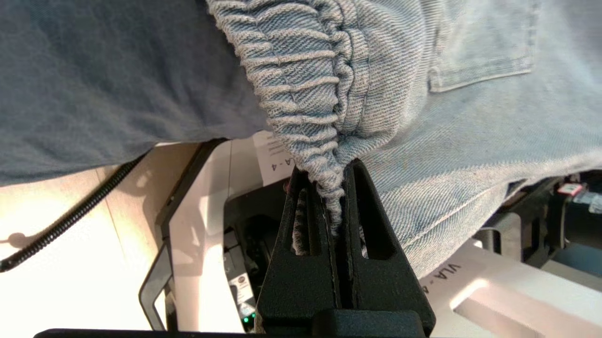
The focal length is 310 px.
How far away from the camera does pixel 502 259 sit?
12.20 inches

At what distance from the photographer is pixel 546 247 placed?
420 mm

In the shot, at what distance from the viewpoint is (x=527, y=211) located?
37.9 cm

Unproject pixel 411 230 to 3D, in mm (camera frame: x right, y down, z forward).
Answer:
(49, 25, 134)

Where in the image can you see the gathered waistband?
(301, 70)

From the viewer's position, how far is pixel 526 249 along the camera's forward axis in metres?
0.396

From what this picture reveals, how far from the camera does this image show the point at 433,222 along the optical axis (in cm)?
13.9

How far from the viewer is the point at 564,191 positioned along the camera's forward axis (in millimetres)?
393

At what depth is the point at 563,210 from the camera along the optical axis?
0.390 m

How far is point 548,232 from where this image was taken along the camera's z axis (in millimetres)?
412
